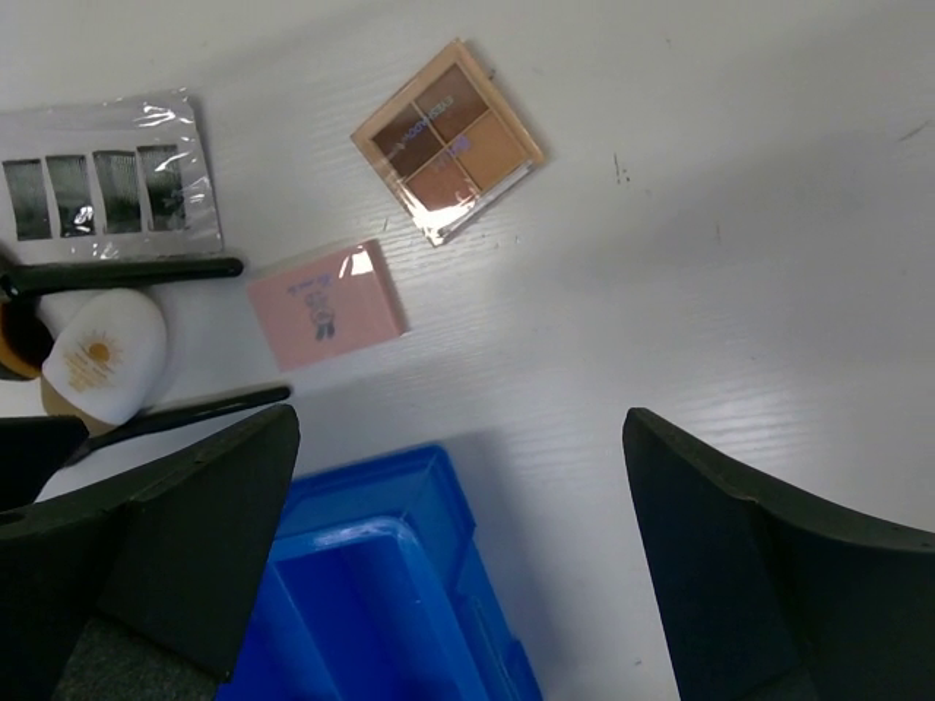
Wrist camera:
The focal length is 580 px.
The distance from the gripper fingertips to the pink square at x=329, y=307 is what, in centimeters? Number only. 17.1
In image terms, is the blue tray at x=377, y=609 left of the end effector? (yes/no) Yes
By how much should the gripper move forward to bring its tips level with the blue tray at x=377, y=609, in centimeters? Number only. 2.0
